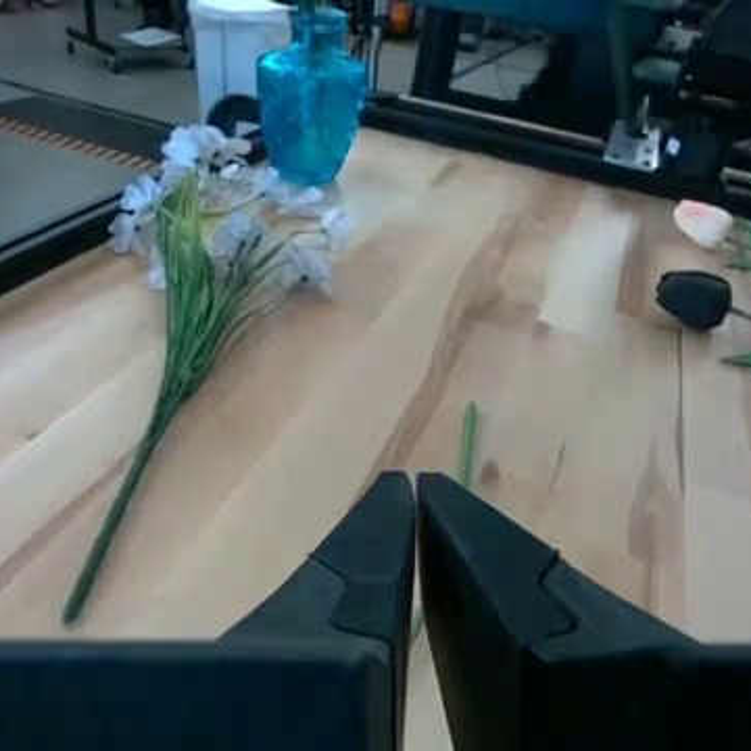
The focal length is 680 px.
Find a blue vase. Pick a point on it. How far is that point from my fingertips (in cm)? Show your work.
Where the fingertips would meet: pixel (417, 499), depth: about 11.0 cm
Blue vase: pixel (309, 74), depth: about 51.1 cm
Ahead = object depth - fingertip depth = 51.1 - 11.0 = 40.1 cm
Right of the fingertips: about -4.4 cm
Down from the fingertips: about -25.2 cm
Straight-line distance = sqrt(ahead^2 + right^2 + down^2) = sqrt(40.1^2 + (-4.4)^2 + (-25.2)^2) = 47.6 cm
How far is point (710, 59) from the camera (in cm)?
57.5
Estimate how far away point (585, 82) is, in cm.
98.7
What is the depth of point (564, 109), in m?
1.022
